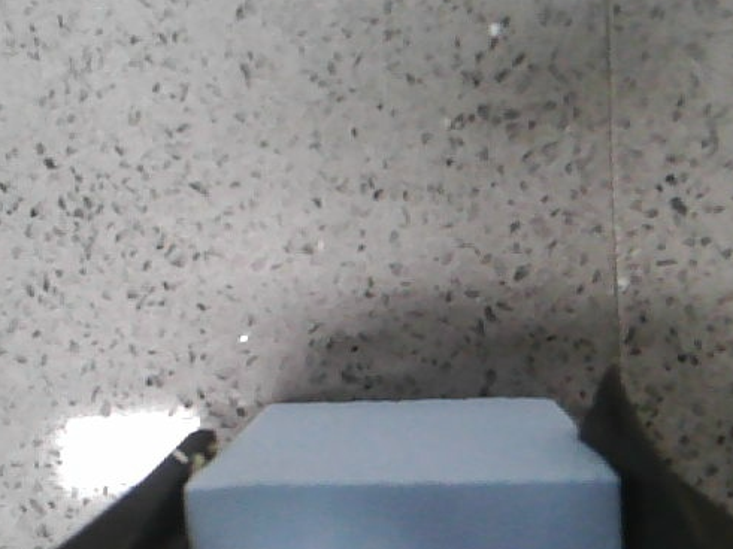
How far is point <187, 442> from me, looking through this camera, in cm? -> About 11 centimetres
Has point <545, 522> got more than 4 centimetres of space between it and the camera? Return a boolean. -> True
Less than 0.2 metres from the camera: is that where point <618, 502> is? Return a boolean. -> True
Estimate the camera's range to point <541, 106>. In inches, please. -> About 6 inches
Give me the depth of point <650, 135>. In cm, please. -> About 15 centimetres
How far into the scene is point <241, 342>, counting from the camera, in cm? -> About 16 centimetres
